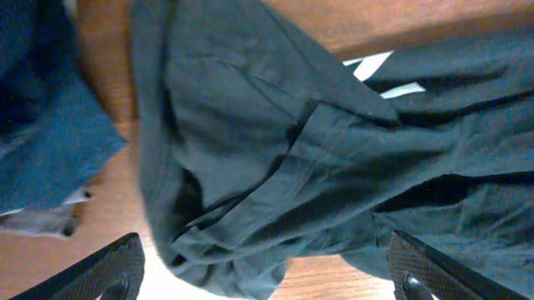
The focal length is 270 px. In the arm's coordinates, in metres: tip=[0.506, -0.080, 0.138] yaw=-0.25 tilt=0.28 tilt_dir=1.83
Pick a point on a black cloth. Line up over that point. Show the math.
Black cloth: pixel (295, 165)
Spot straight below the gripper: (286, 167)
Error right in the picture ≈ 0.007 m
Error up in the picture ≈ 0.001 m
Picture right, in the arm's axes = (cos(yaw), sin(yaw)) = (cos(-0.25), sin(-0.25)) = (0.969, -0.247)
Picture up, in the arm's axes = (-sin(yaw), cos(yaw)) = (0.247, 0.969)
Move = error right × picture right + error up × picture up = 0.007 × (0.969, -0.247) + 0.001 × (0.247, 0.969) = (0.007, -0.001) m
Target = tip + move = (0.506, -0.080) + (0.007, -0.001) = (0.513, -0.081) m
Length of the move = √(0.007² + (-0.001)²) = 0.007 m
Lined up before moving (within 0.02 m)? 0.007 < 0.02, so yes
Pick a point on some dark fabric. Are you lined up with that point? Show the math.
Dark fabric: pixel (60, 138)
Spot straight below the gripper: (286, 167)
Error right in the picture ≈ -0.155 m
Error up in the picture ≈ 0.020 m
Picture right, in the arm's axes = (cos(yaw), sin(yaw)) = (cos(-0.25), sin(-0.25)) = (0.969, -0.247)
Picture up, in the arm's axes = (-sin(yaw), cos(yaw)) = (0.247, 0.969)
Move = error right × picture right + error up × picture up = -0.155 × (0.969, -0.247) + 0.020 × (0.247, 0.969) = (-0.145, 0.058) m
Target = tip + move = (0.506, -0.080) + (-0.145, 0.058) = (0.361, -0.022) m
Length of the move = √((-0.145)² + 0.058²) = 0.156 m
Lined up (within 0.02 m)? 0.156 ≥ 0.02, so no
